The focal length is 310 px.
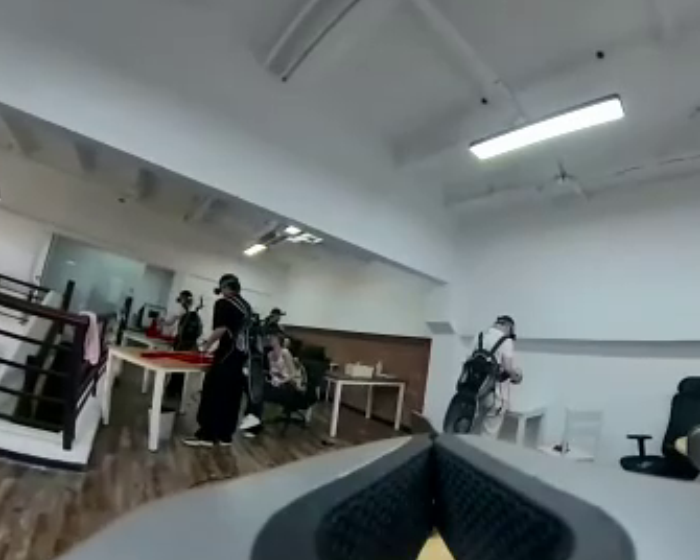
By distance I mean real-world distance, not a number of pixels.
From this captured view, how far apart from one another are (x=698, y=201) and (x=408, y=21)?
3245 millimetres

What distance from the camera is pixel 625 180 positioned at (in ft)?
8.10

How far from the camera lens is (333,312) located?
680.9cm

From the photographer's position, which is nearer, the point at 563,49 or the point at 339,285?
the point at 563,49

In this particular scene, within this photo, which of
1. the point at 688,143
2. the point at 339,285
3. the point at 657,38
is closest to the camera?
the point at 657,38

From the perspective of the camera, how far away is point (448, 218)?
4.26m

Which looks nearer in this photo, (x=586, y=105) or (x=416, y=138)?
(x=586, y=105)

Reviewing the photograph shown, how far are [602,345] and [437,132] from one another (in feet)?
9.69

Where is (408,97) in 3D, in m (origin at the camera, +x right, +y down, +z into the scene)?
(0.515, -1.860, 2.902)

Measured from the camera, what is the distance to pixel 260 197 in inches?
109.86

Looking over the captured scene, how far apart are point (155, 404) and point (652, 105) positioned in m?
5.12

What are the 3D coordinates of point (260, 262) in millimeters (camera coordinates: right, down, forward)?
(-1860, -364, 6658)

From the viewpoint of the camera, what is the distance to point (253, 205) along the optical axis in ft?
9.21

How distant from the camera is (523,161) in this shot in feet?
10.25

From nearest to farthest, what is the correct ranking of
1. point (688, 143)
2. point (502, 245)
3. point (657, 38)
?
1. point (657, 38)
2. point (688, 143)
3. point (502, 245)

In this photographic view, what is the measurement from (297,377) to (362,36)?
3783 millimetres

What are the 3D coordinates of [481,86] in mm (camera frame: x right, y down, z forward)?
(1128, -1823, 2471)

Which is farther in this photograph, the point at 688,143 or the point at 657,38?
the point at 688,143

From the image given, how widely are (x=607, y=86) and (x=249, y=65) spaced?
3.25 m

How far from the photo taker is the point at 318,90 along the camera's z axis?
3128mm

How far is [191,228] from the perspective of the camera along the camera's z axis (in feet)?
21.42

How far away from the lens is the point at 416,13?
2.01 m

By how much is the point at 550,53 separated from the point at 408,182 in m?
2.25
